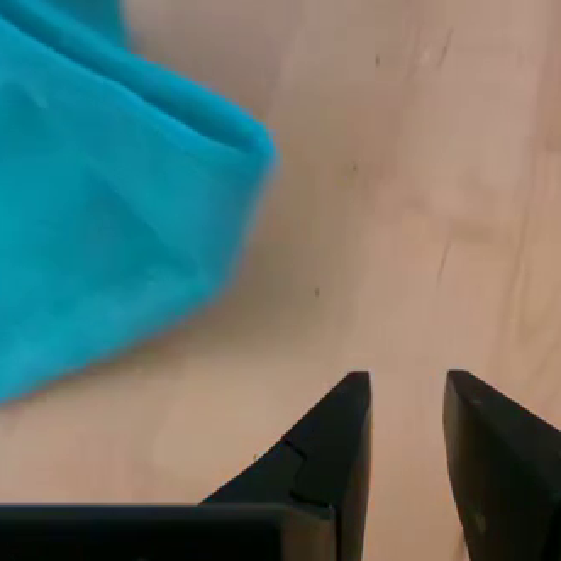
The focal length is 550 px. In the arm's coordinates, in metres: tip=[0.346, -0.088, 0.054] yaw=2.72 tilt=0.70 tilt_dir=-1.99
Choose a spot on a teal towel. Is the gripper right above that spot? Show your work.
Teal towel: pixel (36, 175)
Spot straight below the gripper: (387, 442)
Gap right in the image: about -0.120 m
Gap up in the image: about 0.089 m
Image right, in the arm's axes = (cos(yaw), sin(yaw)) = (cos(2.72), sin(2.72)) = (-0.912, 0.409)
Image up, in the arm's axes = (-sin(yaw), cos(yaw)) = (-0.409, -0.912)
Move = gap right * image right + gap up * image up = -0.120 * (-0.912, 0.409) + 0.089 * (-0.409, -0.912) = (0.073, -0.130) m
Target = tip + move = (0.346, -0.088) + (0.073, -0.130) = (0.419, -0.218) m
Distance to move = sqrt(0.073^2 + (-0.130)^2) = 0.149 m
Lined up (within 0.02 m)? 0.149 >= 0.02, so no
